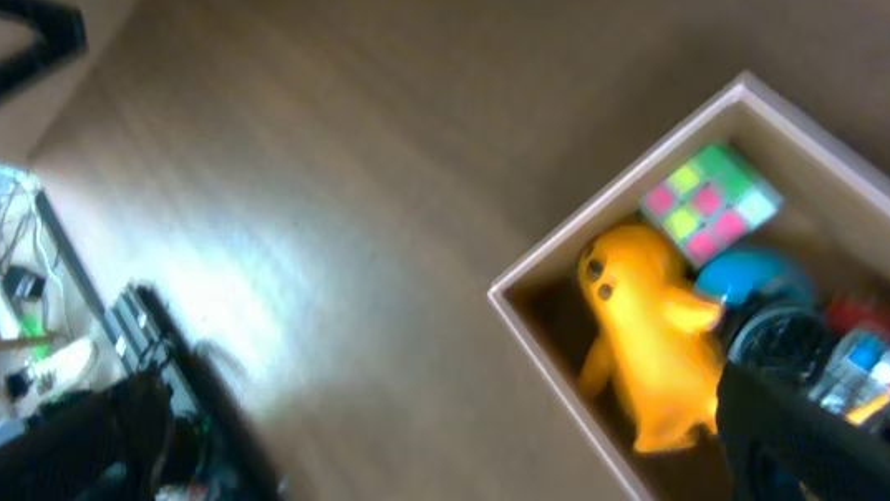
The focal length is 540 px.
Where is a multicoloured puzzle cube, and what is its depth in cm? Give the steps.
Position in the image: (711, 203)
Edges: (669, 238), (752, 169)
Apparent size = √((752 - 669)² + (238 - 169)²) = 108 px
Physical size ≈ 6.4 cm
Depth = focal length · physical size / apparent size = 540 · 6.4 / 108 = 32.0 cm
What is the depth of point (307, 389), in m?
0.484
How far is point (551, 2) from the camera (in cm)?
48.1
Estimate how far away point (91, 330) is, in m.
0.650
